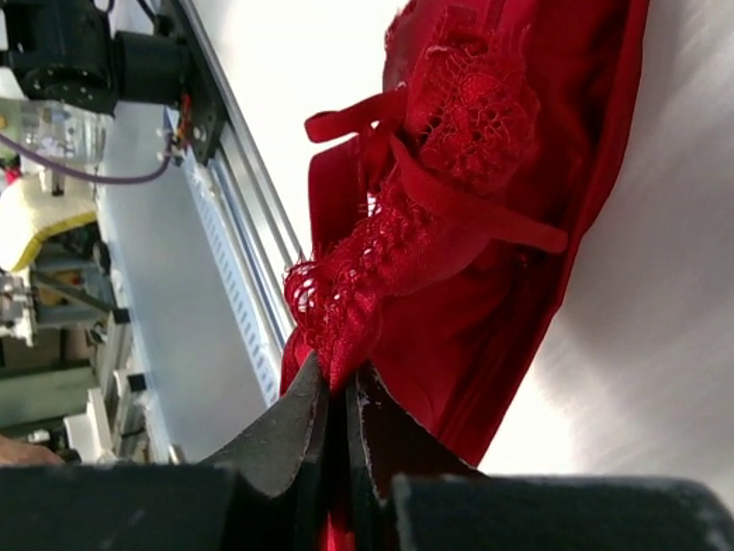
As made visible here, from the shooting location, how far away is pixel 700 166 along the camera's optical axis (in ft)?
0.541

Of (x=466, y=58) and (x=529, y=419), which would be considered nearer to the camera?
(x=466, y=58)

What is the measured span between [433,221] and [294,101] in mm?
276

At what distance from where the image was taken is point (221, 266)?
1.637ft

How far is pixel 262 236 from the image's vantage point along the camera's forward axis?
0.429 m

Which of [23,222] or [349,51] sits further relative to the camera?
[23,222]

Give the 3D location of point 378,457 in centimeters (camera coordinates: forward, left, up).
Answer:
(7.9, -0.2, -2.6)

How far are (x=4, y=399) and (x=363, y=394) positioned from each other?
695.6 centimetres

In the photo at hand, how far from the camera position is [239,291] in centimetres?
46.8

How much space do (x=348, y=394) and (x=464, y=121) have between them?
6.3 cm

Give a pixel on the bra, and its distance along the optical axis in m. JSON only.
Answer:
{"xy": [495, 158], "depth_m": 0.118}

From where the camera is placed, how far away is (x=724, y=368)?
0.537 ft

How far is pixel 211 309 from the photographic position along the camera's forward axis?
0.534m

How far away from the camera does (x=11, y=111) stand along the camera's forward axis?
81.7cm

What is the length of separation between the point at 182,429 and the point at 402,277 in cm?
62.9

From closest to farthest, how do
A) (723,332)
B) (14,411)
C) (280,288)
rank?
(723,332), (280,288), (14,411)

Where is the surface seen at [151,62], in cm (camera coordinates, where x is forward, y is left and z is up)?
(48.8, 19.3, 19.0)

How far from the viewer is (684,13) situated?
16.5cm
